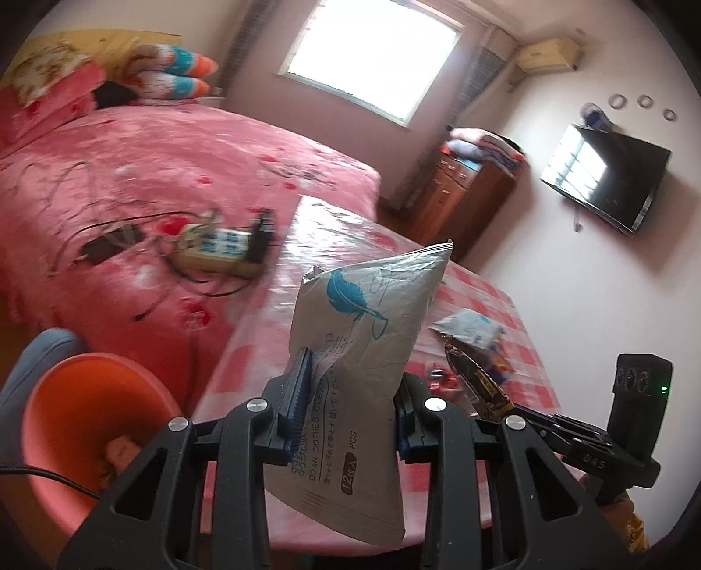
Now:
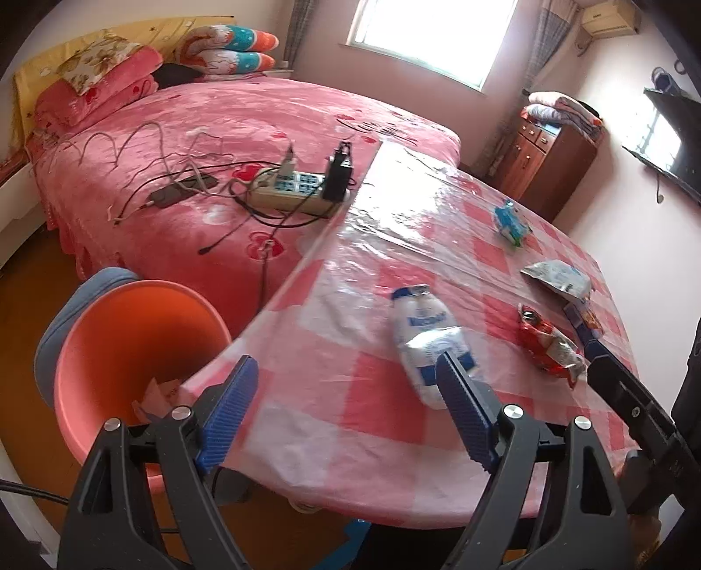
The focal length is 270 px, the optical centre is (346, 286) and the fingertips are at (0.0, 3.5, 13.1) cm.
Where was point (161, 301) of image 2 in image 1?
[104, 374]
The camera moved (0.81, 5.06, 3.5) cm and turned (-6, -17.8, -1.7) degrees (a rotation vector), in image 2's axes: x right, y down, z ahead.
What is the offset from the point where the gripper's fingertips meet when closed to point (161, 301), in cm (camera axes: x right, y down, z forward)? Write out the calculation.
Same point in image 1: (104, 374)
Lens distortion: too large to triangulate
Depth by eye ≈ 25.2 cm
Right of the camera ≈ -20.9 cm
Down from the camera ≈ 1.7 cm
Offset = (right, down, depth) − fingertips = (-20.9, 1.7, 25.2) − (0.0, 3.5, 13.1) = (-20.9, -1.8, 12.1) cm
Between the fingers? no
